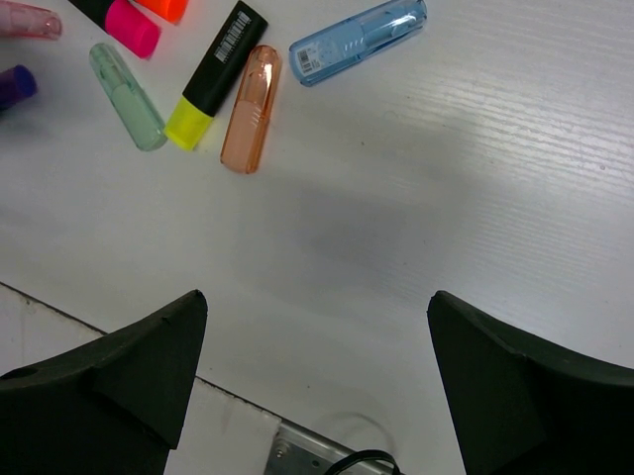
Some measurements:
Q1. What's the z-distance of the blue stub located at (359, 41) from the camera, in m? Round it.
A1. I'd estimate 0.23 m.

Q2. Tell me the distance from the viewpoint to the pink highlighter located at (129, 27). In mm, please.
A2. Depth: 266 mm.

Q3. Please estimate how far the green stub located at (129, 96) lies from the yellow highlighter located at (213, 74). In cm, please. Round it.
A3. ~7 cm

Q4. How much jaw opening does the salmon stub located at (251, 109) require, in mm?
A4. Approximately 26 mm.

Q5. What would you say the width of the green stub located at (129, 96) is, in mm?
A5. Looks like 26 mm.

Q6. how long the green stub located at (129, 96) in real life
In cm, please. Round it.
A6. Probably 9 cm.

